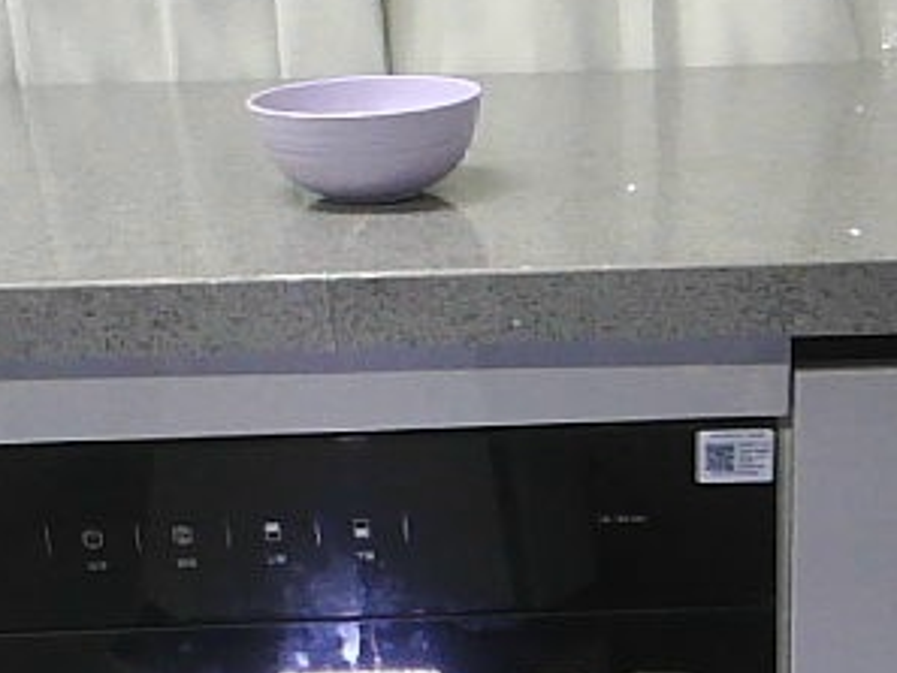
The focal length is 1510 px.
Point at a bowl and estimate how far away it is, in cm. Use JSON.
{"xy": [360, 137], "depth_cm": 81.1}
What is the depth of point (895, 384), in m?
0.77
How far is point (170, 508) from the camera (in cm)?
79.1
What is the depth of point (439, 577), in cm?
80.8
